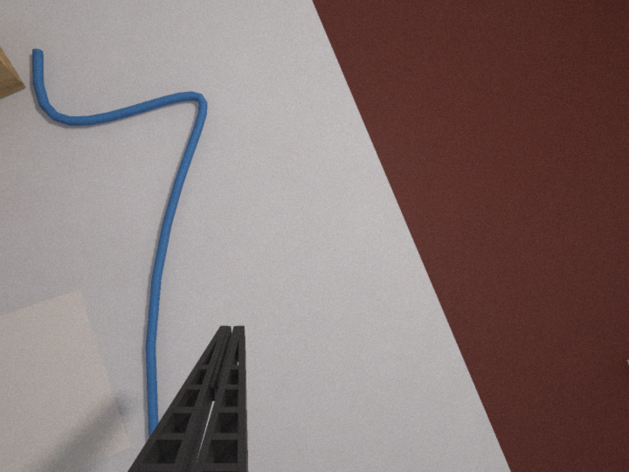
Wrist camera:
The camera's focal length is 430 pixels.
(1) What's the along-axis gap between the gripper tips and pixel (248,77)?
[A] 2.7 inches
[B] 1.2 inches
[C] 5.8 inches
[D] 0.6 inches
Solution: [C]
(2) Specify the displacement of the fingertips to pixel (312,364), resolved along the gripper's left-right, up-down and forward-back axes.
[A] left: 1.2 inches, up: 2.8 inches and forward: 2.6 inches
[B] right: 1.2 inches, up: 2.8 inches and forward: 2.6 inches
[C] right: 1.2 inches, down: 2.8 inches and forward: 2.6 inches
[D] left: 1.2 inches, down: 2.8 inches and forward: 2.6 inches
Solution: [C]
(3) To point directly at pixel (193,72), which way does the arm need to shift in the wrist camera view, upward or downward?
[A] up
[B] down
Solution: [A]
